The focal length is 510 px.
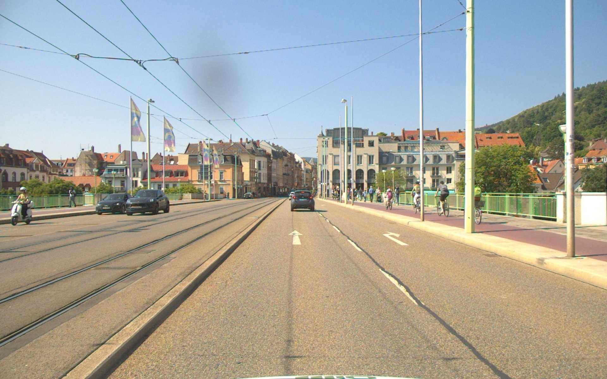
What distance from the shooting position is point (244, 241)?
14.8 meters

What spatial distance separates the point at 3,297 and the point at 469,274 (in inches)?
293

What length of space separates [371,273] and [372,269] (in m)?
0.58

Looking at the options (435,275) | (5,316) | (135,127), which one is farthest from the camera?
(135,127)

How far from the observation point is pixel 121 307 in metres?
6.24

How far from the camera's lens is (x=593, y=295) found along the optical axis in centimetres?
757

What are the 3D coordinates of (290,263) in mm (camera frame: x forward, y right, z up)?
(10574, -369, -1519)

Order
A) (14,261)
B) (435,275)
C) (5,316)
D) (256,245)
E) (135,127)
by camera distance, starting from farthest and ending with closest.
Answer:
(135,127) > (256,245) > (14,261) > (435,275) > (5,316)

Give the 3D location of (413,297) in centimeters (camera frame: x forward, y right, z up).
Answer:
(727, 149, -151)

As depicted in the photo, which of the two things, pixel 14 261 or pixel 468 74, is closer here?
pixel 14 261

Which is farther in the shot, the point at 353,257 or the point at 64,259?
the point at 353,257

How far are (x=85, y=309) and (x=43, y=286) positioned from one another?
77.0 inches

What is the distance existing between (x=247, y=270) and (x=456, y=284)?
3802 mm

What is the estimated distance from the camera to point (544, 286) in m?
8.23

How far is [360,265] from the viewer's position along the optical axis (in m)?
10.5

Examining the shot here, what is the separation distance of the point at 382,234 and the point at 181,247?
7.46m

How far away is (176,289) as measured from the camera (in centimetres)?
720

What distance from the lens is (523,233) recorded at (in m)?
15.1

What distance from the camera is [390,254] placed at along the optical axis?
12.2m

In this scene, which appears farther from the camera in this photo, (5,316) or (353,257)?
(353,257)

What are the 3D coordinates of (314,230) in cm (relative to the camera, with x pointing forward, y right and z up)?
(1897, 21, -157)

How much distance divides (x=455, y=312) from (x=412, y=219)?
54.9 ft

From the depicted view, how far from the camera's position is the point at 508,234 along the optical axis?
14891 mm
